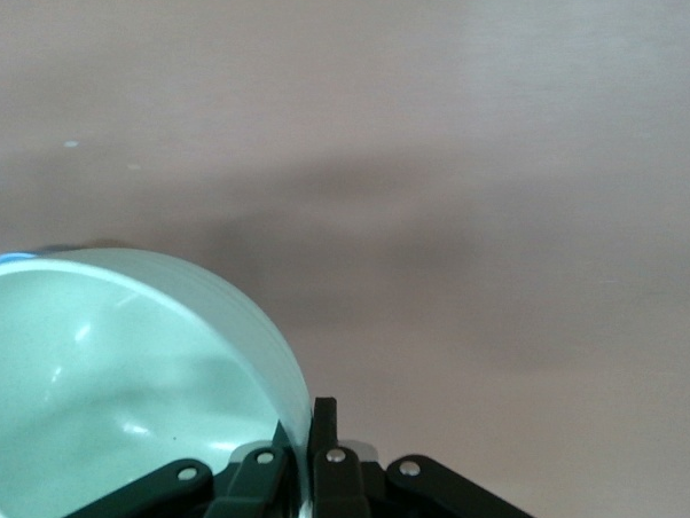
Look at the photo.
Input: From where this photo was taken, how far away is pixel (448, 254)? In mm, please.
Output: around 310 millimeters
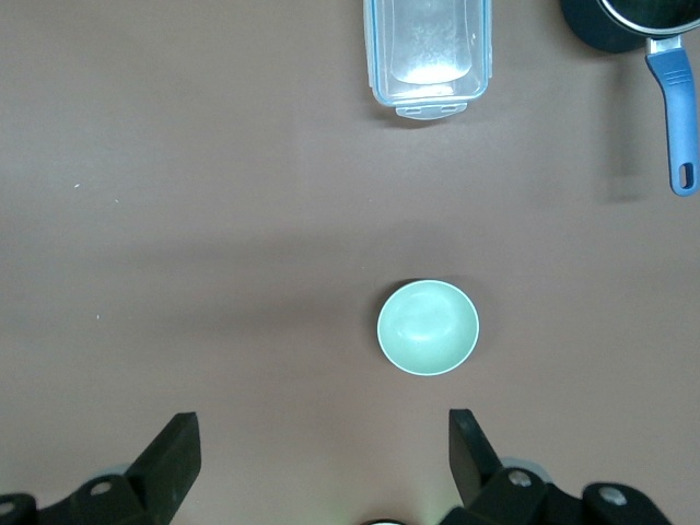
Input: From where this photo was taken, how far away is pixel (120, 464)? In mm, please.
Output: around 682 millimeters
